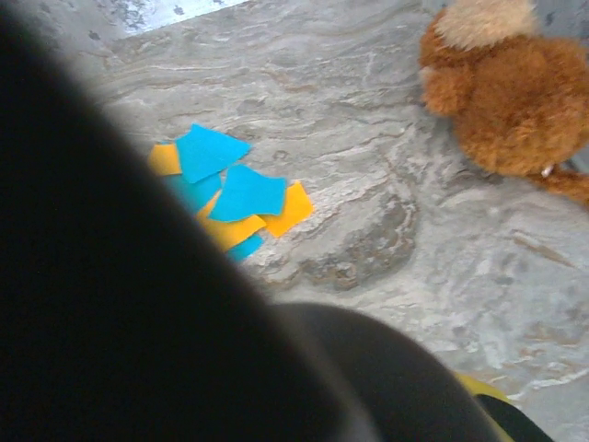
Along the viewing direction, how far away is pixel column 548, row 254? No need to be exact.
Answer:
11 inches
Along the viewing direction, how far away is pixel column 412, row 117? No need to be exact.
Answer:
14 inches
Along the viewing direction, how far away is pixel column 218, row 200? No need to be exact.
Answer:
13 inches
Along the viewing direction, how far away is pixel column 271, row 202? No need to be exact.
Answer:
13 inches
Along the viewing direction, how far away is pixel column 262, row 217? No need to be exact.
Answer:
13 inches
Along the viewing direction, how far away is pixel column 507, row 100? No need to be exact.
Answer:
10 inches
